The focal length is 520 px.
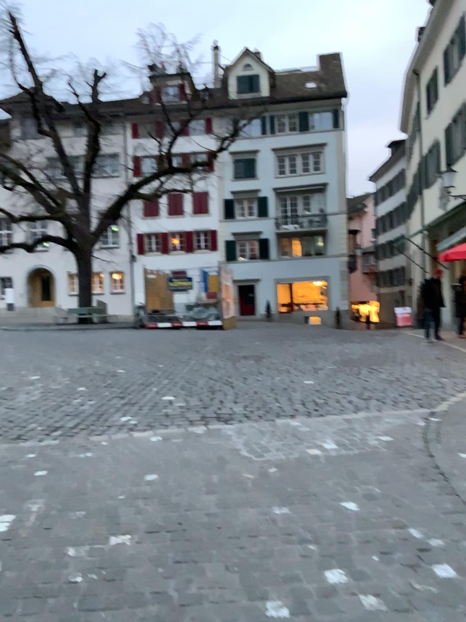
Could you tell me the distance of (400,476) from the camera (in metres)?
3.58

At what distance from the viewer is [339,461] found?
3896mm

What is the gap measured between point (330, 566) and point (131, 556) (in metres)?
0.97

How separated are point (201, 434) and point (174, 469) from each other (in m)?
0.85

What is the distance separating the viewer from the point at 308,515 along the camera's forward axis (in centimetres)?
301

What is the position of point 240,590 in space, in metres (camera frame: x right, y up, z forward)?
(0.04, -1.25, 2.26)

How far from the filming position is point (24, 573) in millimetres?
2428

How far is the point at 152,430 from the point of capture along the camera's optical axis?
4777 mm

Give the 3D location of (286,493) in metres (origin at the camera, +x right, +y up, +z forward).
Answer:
(0.35, -1.21, 3.33)

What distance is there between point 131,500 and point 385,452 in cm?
201

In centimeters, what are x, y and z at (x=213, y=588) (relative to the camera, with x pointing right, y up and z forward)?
(-8, -124, 228)

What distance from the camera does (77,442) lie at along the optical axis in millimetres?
4461

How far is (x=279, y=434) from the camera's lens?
4578 millimetres

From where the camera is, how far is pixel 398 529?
111 inches

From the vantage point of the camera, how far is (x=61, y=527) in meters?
2.90
